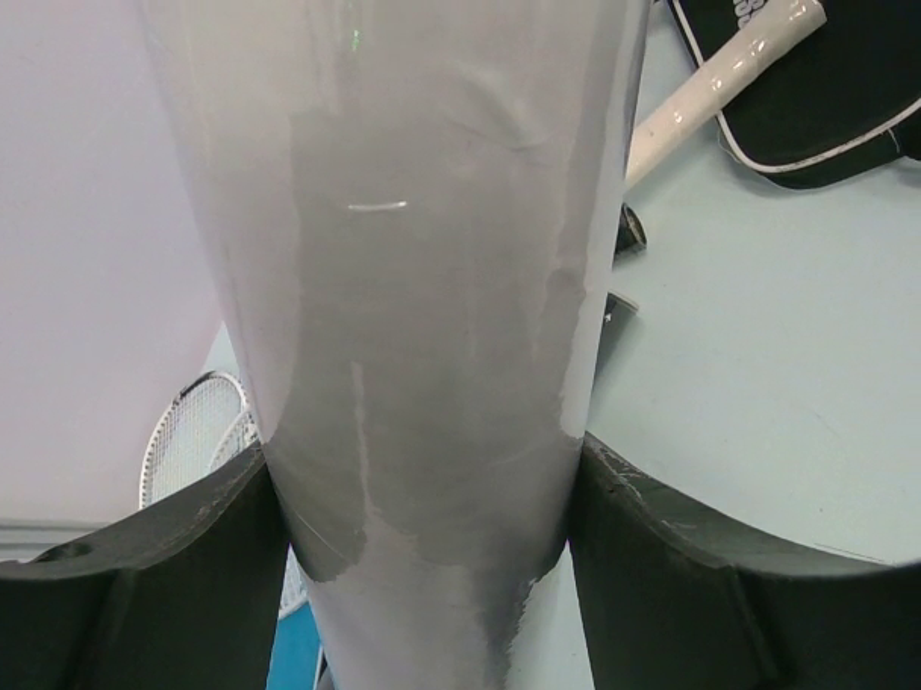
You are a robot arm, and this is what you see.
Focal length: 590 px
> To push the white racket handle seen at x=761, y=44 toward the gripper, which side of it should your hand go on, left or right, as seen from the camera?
Right
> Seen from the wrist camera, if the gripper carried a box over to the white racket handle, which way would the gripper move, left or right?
Right
